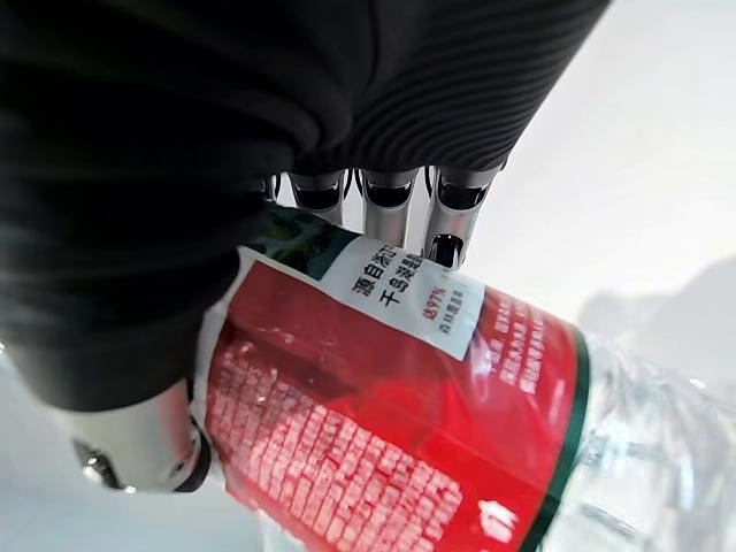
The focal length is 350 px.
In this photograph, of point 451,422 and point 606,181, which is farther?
point 606,181

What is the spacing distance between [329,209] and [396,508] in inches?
3.58

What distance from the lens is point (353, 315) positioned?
0.274 feet

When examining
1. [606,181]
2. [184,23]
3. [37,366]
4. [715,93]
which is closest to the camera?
[184,23]

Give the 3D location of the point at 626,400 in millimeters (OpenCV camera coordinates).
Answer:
(59, 24, 76)

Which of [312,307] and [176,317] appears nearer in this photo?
[176,317]

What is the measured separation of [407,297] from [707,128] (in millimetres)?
299

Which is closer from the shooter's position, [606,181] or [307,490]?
[307,490]

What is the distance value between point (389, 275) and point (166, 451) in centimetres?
6.4

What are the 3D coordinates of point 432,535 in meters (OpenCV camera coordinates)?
(0.015, 0.050, 0.071)

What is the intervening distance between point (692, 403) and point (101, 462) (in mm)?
129

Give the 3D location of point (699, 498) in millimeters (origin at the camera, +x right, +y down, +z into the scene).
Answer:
(72, 44, 71)

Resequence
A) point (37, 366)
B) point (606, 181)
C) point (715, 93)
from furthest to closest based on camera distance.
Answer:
1. point (606, 181)
2. point (715, 93)
3. point (37, 366)

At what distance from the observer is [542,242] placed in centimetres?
33.3

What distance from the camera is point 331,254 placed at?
9.2cm

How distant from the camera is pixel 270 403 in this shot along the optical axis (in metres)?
0.08

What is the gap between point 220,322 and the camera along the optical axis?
0.08 meters

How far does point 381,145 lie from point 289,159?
25 mm

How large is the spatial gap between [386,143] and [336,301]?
3.8 cm

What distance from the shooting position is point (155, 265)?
0.05 metres

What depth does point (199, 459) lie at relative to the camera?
8.5 centimetres

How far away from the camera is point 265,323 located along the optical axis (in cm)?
8.1

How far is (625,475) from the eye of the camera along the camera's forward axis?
0.07m
